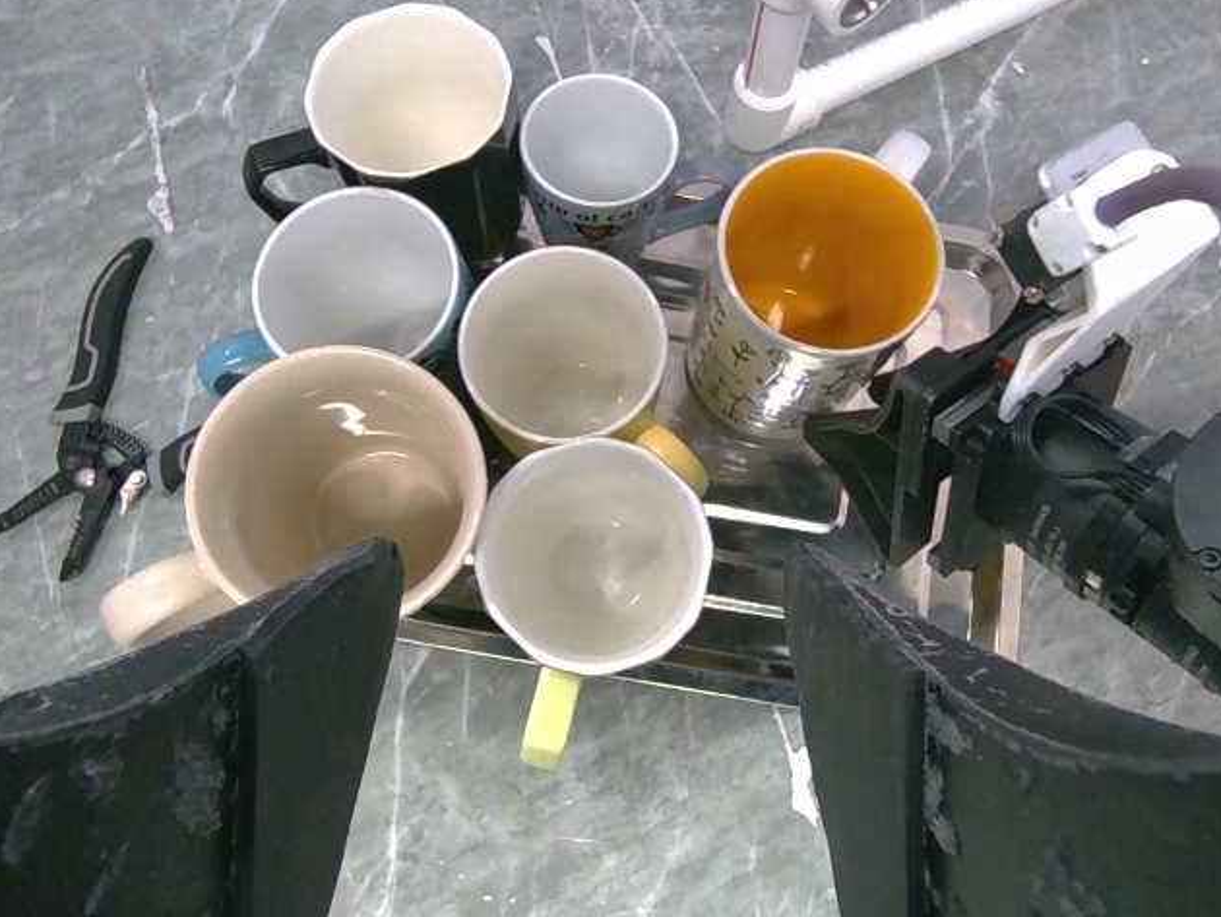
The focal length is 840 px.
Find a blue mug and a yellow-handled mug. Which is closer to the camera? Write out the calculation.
Blue mug: at (361, 282), depth: about 35.8 cm
Yellow-handled mug: at (594, 543), depth: about 31.7 cm
Compare the depths: 31.7 < 35.8
Answer: yellow-handled mug
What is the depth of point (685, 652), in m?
0.393
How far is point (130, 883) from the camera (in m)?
0.069
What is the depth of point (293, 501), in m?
0.302
